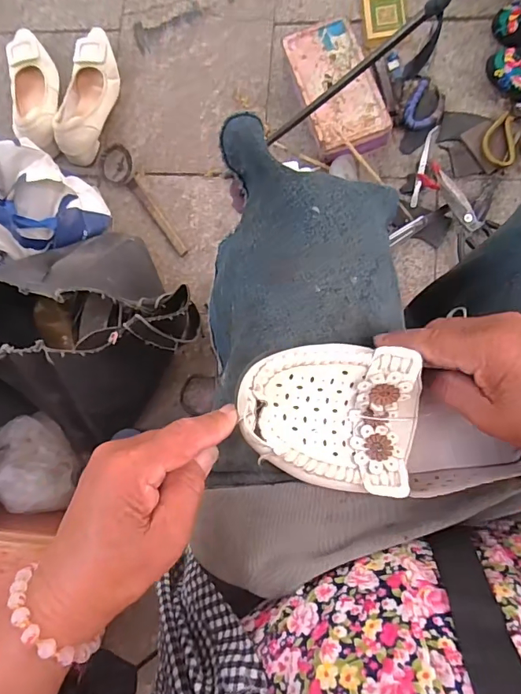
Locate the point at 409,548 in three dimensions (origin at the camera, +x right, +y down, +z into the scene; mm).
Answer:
(94, 127, 283)

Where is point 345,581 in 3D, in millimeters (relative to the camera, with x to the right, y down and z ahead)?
(50, 138, 264)

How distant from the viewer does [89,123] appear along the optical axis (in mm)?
766

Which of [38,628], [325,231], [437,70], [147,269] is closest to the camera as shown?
[38,628]

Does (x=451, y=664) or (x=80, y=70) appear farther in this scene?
(x=80, y=70)

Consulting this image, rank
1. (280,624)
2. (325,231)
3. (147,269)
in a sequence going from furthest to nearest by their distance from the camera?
(147,269) → (325,231) → (280,624)

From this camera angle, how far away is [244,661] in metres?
0.252

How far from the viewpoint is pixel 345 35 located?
74.0 cm

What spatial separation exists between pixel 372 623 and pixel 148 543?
12.4 centimetres

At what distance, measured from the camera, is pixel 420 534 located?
0.287m

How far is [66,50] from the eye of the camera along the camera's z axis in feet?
2.780

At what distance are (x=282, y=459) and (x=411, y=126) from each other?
2.251 feet

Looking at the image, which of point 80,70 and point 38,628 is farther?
point 80,70

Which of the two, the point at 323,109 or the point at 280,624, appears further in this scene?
the point at 323,109

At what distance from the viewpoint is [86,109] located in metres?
0.782

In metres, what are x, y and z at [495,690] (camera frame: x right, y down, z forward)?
(0.103, 0.151, 0.197)

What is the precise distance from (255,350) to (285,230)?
0.083 meters

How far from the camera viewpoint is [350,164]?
28.38 inches

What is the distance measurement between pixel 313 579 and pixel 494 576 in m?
0.104

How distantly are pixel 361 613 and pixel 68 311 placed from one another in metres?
0.580

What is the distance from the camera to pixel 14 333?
25.70 inches

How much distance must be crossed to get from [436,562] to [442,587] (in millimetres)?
22

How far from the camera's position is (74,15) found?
2.803ft
